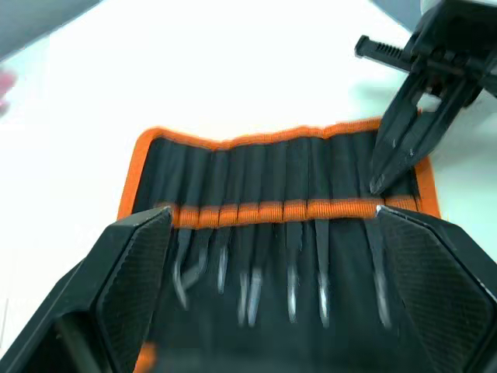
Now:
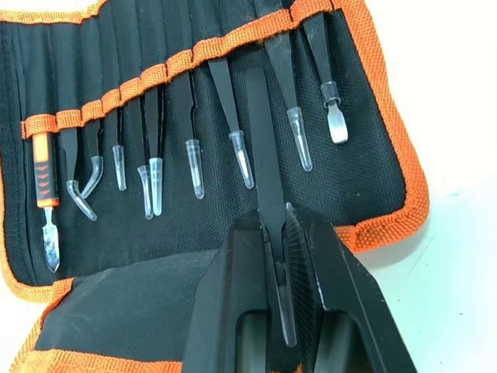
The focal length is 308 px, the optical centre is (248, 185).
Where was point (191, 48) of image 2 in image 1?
[305, 202]
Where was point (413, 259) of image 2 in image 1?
out of view
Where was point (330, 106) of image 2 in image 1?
hidden
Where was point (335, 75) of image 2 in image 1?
hidden
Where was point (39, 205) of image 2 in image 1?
hidden
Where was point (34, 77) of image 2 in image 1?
[170, 180]
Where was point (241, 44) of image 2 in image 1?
[345, 212]
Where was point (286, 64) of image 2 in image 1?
[379, 239]
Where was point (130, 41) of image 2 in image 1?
[255, 180]
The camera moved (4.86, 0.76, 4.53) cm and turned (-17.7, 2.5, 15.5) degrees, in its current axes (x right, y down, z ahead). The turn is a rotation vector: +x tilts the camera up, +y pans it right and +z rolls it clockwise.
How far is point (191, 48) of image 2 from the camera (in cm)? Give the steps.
Match in image 1: (305, 202)
Lens distortion: small
Corrected for the turn = (305, 202) rotated by (17.7, -2.5, -15.5) degrees = (283, 92)
Parallax in x = 283 - 191 = 92 px
Pixels from centre = 283 - 248 = 35 px
Depth = (focal length * move right - pixels from centre * move ahead) / parallax = (308 * 4.86 - 35 * 4.53) / 92 = (1496.88 - 158.55) / 92 = 1338.33 / 92 = 14.5 cm
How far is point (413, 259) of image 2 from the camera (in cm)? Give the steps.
Match in image 1: out of view, so can't triangulate
Estimated depth ~ 9.8 cm
